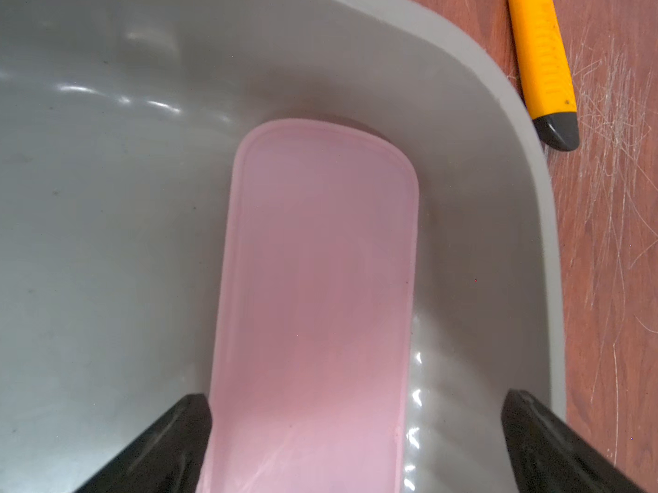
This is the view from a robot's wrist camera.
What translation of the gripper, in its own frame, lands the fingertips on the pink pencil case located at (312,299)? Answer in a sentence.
The move that takes the tool tip to the pink pencil case located at (312,299), in its own frame, is 20 millimetres left, 12 millimetres up and 37 millimetres forward.
